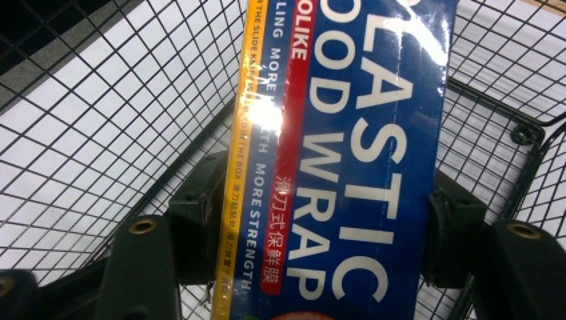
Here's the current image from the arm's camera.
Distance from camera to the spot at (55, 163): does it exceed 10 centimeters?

Yes

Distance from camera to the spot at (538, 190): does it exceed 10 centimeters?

Yes

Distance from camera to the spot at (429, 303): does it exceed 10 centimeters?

Yes

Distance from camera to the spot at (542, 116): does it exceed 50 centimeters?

No

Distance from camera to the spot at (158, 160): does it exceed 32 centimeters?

No

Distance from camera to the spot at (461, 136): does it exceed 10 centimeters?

Yes

